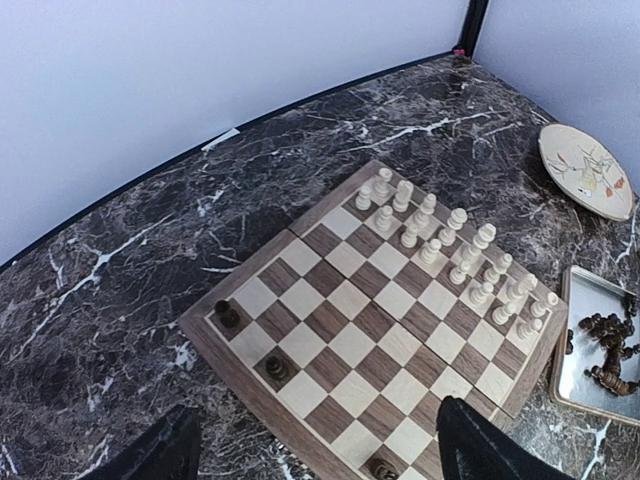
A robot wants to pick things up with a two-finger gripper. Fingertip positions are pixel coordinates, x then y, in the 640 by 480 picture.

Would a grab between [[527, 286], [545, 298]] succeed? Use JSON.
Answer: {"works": false, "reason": "misses"}

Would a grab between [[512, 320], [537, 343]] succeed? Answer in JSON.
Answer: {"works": true}

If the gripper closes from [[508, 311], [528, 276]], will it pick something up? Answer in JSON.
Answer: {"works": true}

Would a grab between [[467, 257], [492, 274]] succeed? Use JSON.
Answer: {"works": false, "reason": "misses"}

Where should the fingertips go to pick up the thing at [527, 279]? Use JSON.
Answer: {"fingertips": [[504, 284], [529, 300]]}

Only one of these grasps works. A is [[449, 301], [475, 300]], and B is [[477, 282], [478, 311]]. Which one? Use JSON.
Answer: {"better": "B", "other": "finger_hits_object"}

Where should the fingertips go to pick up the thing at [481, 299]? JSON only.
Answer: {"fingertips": [[469, 284], [488, 310]]}

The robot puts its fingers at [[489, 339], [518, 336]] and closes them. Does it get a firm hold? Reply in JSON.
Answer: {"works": false, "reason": "misses"}

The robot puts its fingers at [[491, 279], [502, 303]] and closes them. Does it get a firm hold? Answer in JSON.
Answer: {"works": false, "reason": "finger_hits_object"}

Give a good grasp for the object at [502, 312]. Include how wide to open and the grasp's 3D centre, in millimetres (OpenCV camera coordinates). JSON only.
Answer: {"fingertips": [[486, 315], [514, 315]], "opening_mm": 32, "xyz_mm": [179, 70, 287]}

